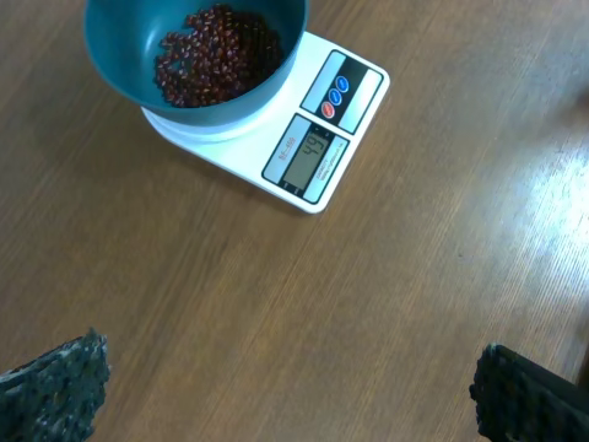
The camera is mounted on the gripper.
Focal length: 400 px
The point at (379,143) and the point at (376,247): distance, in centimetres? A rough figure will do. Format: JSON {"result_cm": 10}
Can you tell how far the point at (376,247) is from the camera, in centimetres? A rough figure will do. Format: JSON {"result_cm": 35}
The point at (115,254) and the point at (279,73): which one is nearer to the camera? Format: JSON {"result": "point at (279,73)"}
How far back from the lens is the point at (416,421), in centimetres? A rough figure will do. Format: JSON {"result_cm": 32}
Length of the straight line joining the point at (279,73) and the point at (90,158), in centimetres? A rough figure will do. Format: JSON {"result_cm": 22}
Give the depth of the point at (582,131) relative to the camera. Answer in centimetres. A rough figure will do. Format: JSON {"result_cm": 37}
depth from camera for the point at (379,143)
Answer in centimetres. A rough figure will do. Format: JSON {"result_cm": 37}
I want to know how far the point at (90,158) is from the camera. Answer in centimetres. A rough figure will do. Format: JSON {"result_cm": 39}
